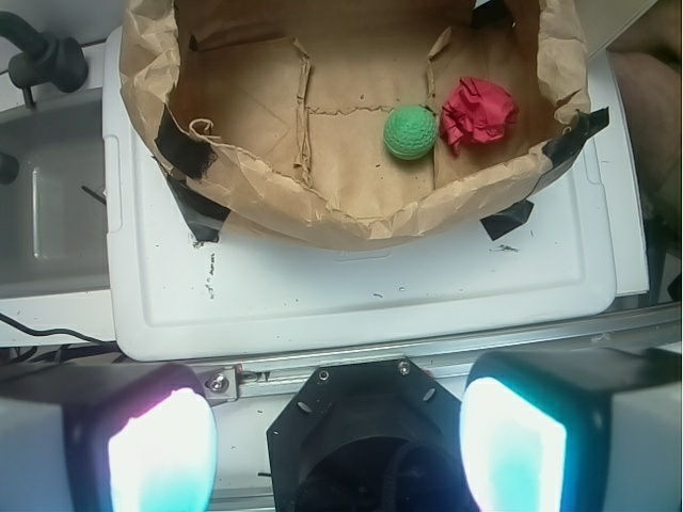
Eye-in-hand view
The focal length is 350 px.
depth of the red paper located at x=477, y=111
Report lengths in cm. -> 24.4
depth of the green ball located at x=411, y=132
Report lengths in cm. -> 25.0
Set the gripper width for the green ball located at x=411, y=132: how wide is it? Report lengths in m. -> 0.038
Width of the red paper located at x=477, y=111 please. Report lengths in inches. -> 1.9
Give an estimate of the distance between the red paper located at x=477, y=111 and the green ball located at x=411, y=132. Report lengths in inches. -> 1.9
